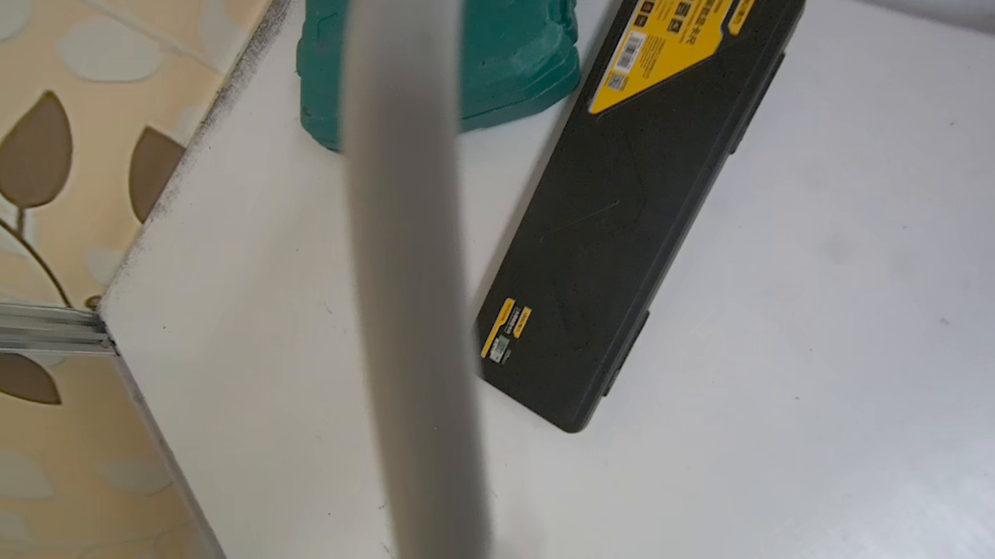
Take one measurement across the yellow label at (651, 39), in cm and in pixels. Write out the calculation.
Real size ≈ 4.4 cm
Edges: (626, 27), (697, 63)
Size in pixels = √((697 - 626)² + (63 - 27)²) = 80 px
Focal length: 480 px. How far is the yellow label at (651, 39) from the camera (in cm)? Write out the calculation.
Distance from the camera = focal length × real size / size in pixels = 480 × 4.4 / 80 = 26.4 cm
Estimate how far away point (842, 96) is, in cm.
24.6
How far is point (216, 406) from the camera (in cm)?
44.0
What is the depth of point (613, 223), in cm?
26.8
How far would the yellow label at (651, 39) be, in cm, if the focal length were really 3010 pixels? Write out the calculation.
Distance from the camera = focal length × real size / size in pixels = 3010 × 4.4 / 80 = 165.6 cm
